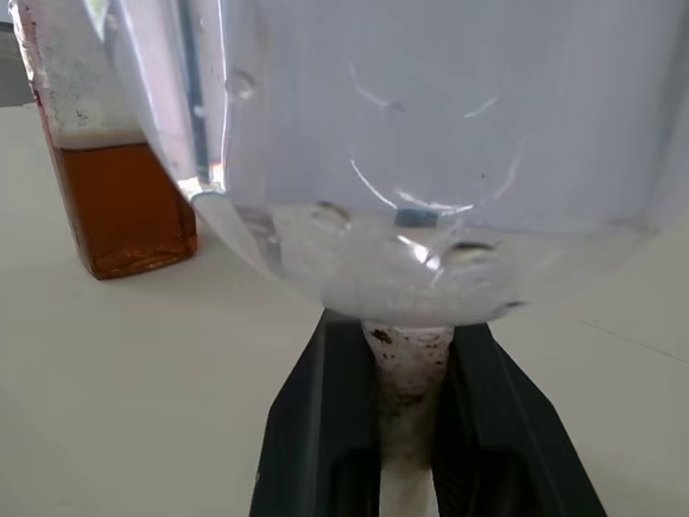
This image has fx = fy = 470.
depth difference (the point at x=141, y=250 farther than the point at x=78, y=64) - 3.8 cm
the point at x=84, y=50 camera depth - 18.4 cm
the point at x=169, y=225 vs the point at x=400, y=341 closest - the point at x=400, y=341
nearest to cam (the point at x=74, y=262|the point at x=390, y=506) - the point at x=390, y=506
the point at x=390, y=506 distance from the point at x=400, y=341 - 3.2 cm
